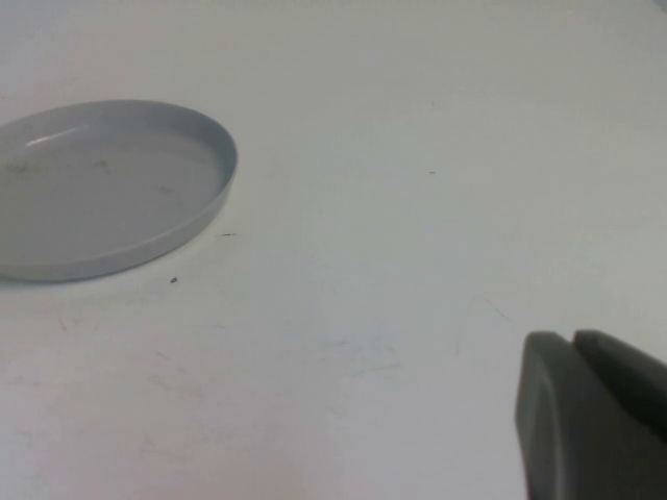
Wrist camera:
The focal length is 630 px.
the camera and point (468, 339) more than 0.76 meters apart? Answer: nope
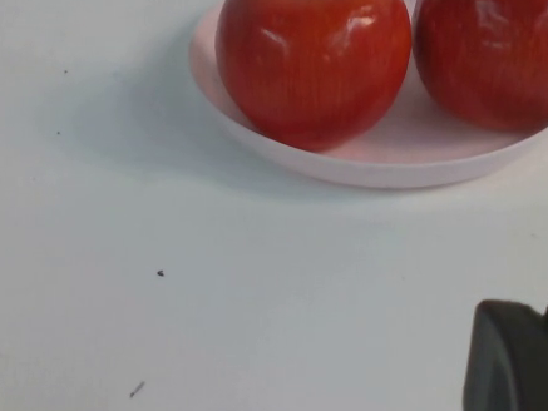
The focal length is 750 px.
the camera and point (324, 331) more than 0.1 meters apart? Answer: yep
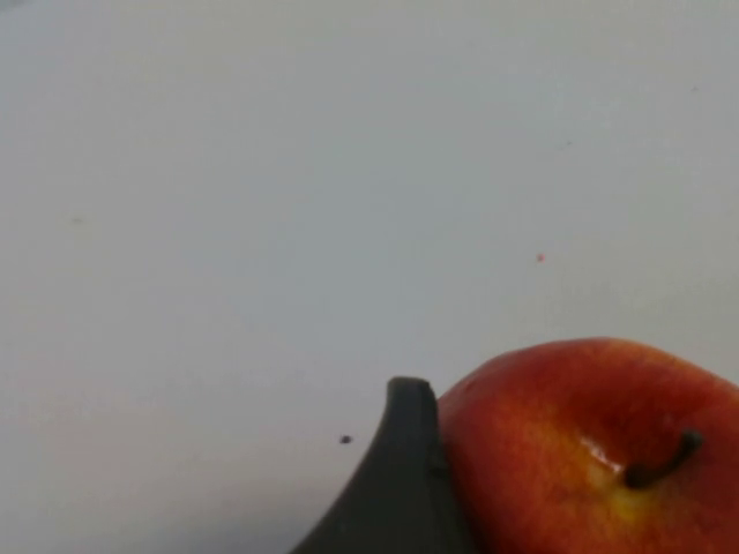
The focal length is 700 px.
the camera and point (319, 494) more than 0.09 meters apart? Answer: yep
